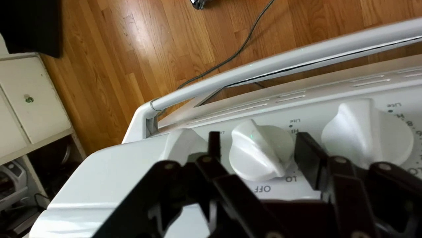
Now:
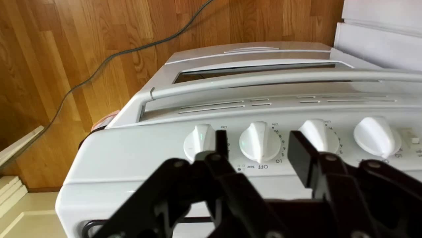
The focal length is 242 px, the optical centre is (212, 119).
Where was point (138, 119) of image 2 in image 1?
[145, 135]
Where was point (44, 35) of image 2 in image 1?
[129, 78]
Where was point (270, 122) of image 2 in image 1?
[289, 118]
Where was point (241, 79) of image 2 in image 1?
[250, 66]
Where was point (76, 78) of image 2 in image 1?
hidden
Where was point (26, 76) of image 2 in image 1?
[119, 114]
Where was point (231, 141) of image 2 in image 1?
[224, 151]
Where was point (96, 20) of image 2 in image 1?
[165, 56]
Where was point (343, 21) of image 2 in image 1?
out of view
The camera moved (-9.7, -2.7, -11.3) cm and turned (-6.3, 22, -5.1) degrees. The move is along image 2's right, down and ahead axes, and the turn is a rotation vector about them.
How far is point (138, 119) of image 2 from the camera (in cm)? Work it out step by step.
In image 1: (145, 135)
Lens distortion: small
With the camera's turn undone = (145, 135) rotated by (6.3, -22, 5.1) degrees = (26, 96)
Shift in x = 26 - 138 = -112 px
Pixels from centre = 26 - 212 = -186 px
Depth = (focal length * move right - pixels from centre * move ahead) / shift = (242 * (-9.7) - (-186) * (-11.3)) / (-112) = (-2347.4 - 2101.8) / (-112) = -4449.2 / (-112) = 39.7 cm
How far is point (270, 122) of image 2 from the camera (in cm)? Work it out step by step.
In image 1: (289, 118)
Lens distortion: small
With the camera's turn undone = (289, 118) rotated by (6.3, -22, 5.1) degrees = (195, 94)
Shift in x = 195 - 270 = -75 px
Pixels from centre = 195 - 212 = -17 px
Depth = (focal length * move right - pixels from centre * move ahead) / shift = (242 * (-9.7) - (-17) * (-11.3)) / (-75) = (-2347.4 - 192.1) / (-75) = -2539.5 / (-75) = 33.9 cm
